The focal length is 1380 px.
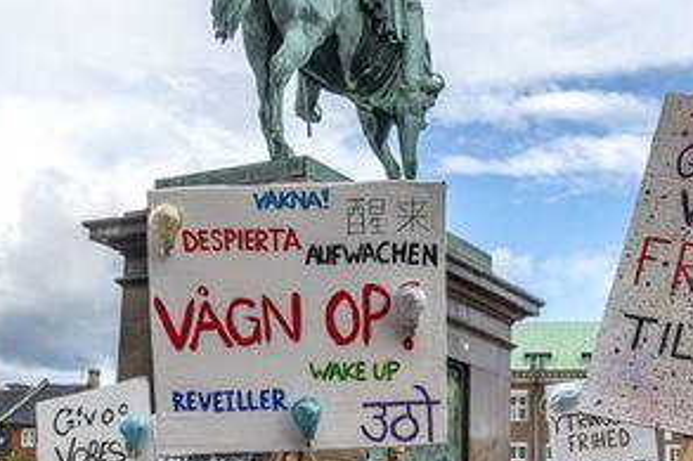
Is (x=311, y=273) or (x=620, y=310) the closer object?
(x=620, y=310)

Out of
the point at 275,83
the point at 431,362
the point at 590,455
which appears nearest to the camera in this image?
the point at 431,362

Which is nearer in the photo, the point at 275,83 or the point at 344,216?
the point at 344,216

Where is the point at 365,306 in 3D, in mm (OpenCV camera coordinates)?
(58, 236, 4293)

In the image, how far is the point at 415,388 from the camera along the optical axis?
4191mm

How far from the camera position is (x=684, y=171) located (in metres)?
3.47

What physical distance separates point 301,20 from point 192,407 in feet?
35.0

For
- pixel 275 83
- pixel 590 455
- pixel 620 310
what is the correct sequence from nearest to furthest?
pixel 620 310
pixel 590 455
pixel 275 83

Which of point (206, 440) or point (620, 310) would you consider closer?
point (620, 310)

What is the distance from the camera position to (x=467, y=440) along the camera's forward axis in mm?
15358

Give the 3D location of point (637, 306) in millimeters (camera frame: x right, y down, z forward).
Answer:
(715, 188, 3429)

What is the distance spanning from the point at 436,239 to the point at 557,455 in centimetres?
472

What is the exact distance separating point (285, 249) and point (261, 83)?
10.8m

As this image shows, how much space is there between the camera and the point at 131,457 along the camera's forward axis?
4927mm

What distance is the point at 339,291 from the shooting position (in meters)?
4.32

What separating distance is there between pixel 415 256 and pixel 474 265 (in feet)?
36.2

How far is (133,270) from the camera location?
45.3 ft

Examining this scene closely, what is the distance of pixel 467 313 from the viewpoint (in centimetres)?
1541

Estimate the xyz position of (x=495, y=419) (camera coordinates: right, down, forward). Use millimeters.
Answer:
(1747, 2221, 16182)

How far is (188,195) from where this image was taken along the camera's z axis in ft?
14.5

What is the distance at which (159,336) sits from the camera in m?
4.37

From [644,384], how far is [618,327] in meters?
0.15

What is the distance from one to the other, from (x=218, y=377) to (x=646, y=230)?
1.48m
